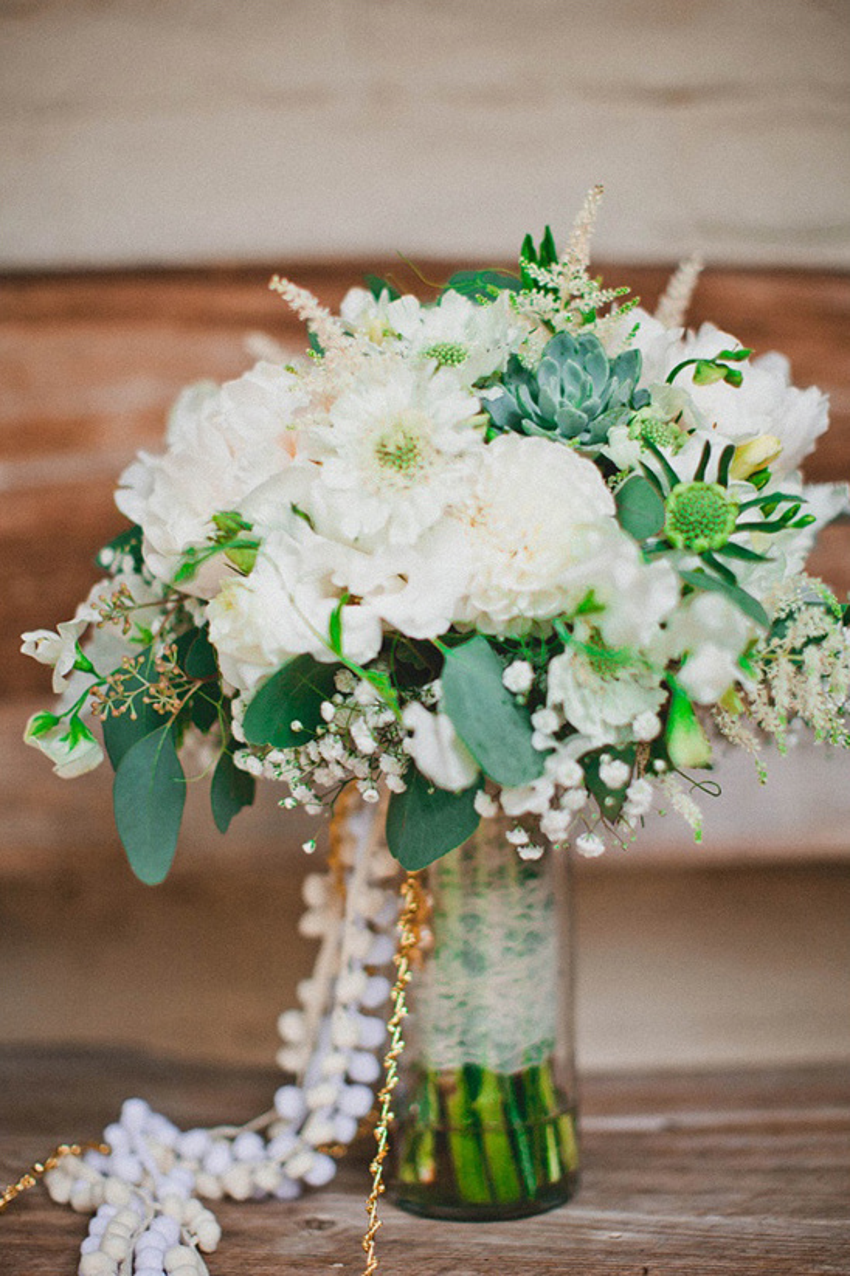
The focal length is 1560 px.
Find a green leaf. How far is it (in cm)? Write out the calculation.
Pixel: (149, 803)
Endpoints: (148, 884), (152, 732)
Size in pixels = √((152 − 148)² + (884 − 732)²) = 152 px
Physical size ≈ 6.4 cm
Distance from the camera = focal length × physical size ÷ size in pixels = 1560 × 6.4 ÷ 152 = 65.7 cm
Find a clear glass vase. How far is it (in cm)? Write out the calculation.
Pixel: (490, 1041)
Endpoints: (478, 1217), (503, 827)
Size in pixels = √((503 − 478)² + (1217 − 827)²) = 391 px
Physical size ≈ 17.7 cm
Distance from the camera = focal length × physical size ÷ size in pixels = 1560 × 17.7 ÷ 391 = 70.6 cm
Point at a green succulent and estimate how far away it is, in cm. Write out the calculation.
Pixel: (570, 391)
Endpoints: (487, 410), (639, 374)
Size in pixels = √((639 − 487)² + (410 − 374)²) = 156 px
Physical size ≈ 6.3 cm
Distance from the camera = focal length × physical size ÷ size in pixels = 1560 × 6.3 ÷ 156 = 63.0 cm
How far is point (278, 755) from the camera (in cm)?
64.4
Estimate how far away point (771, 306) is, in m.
0.945
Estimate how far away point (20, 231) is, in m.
0.950
